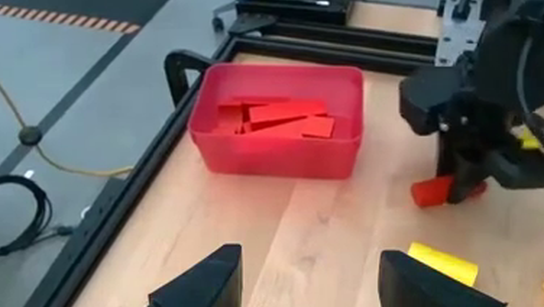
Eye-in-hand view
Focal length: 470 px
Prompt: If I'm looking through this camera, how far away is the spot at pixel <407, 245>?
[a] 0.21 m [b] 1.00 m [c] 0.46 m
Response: c

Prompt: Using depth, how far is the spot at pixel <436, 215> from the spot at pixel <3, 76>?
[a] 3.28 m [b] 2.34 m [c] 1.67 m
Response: b

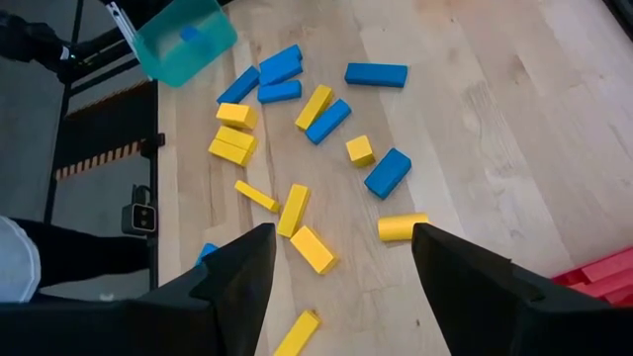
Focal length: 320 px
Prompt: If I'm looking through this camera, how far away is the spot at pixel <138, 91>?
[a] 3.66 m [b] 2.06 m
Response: b

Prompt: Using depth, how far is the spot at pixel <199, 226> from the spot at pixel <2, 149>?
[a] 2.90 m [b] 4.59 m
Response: a

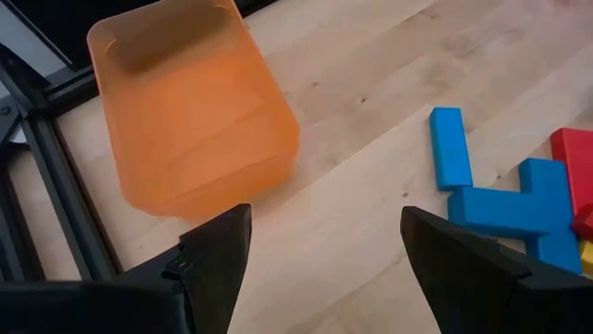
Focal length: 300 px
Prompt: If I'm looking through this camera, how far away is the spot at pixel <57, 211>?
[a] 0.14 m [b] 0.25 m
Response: b

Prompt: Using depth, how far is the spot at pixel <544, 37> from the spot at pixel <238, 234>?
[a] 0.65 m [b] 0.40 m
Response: b

